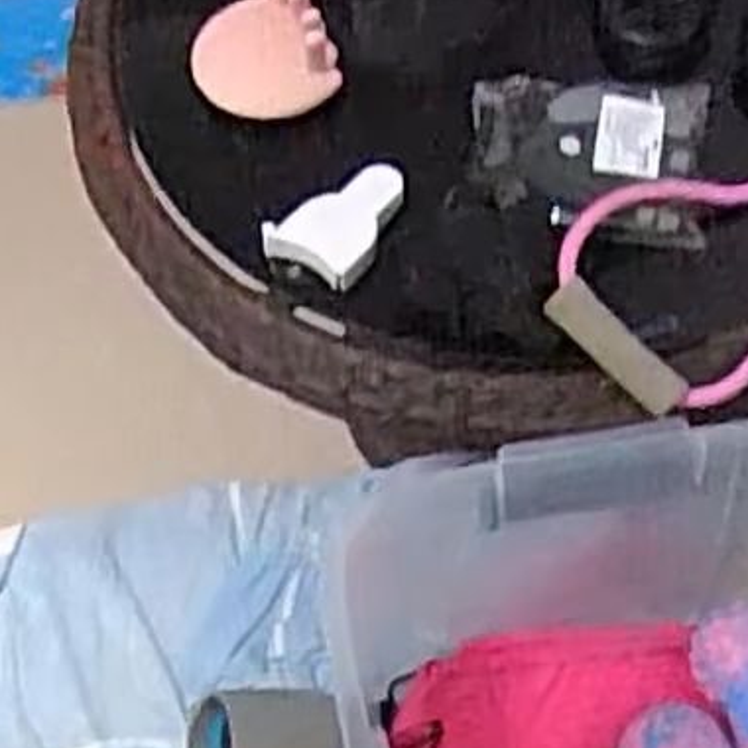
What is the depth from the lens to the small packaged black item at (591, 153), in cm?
88.4
